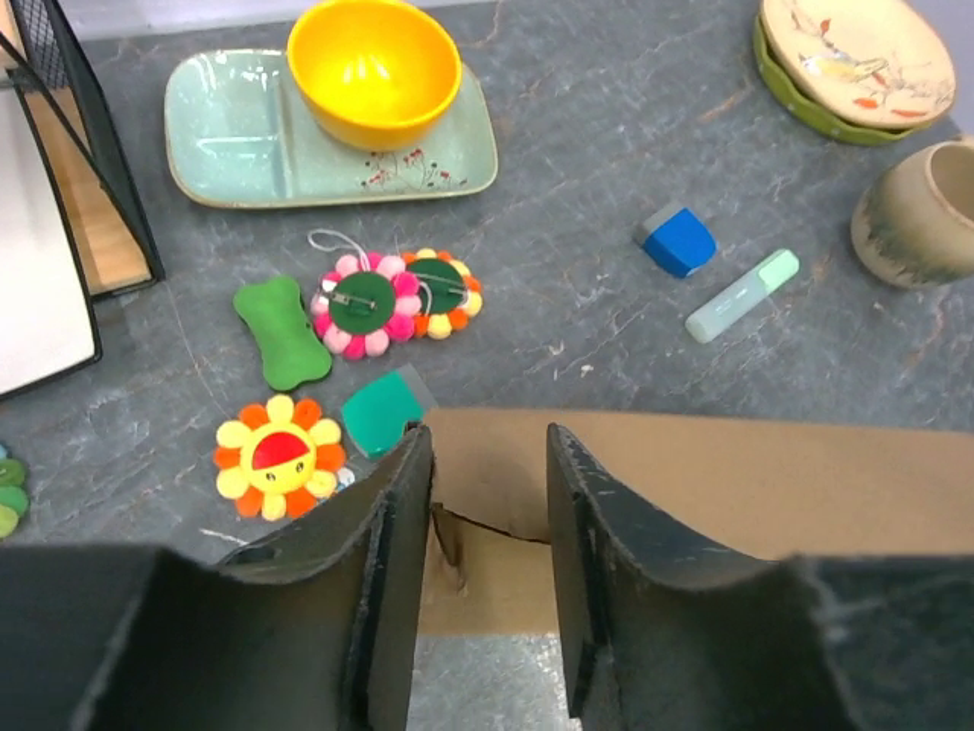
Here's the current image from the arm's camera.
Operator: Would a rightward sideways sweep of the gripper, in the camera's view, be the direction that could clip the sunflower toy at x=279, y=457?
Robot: no
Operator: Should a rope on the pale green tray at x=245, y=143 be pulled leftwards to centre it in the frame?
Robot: no
